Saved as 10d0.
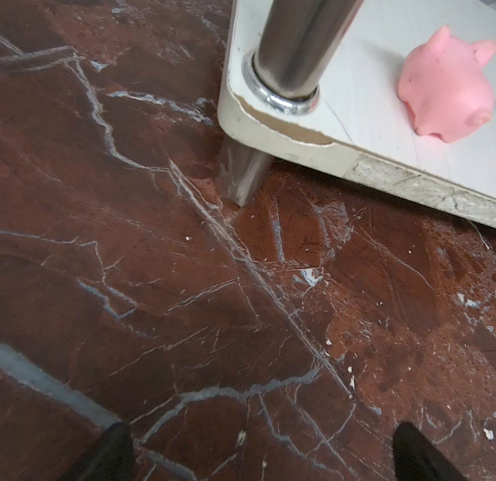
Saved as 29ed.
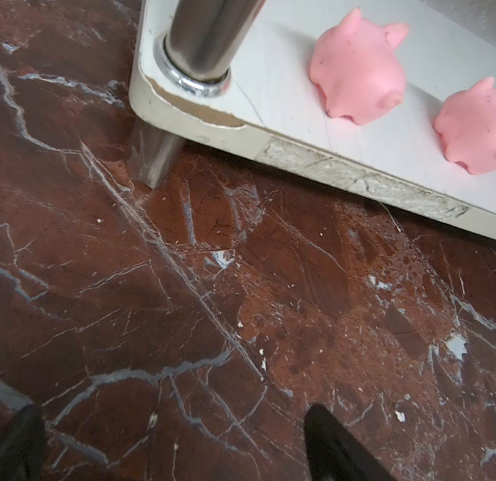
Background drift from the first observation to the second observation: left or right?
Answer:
Left
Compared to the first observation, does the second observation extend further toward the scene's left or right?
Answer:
Right
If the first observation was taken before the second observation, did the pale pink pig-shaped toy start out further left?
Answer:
No
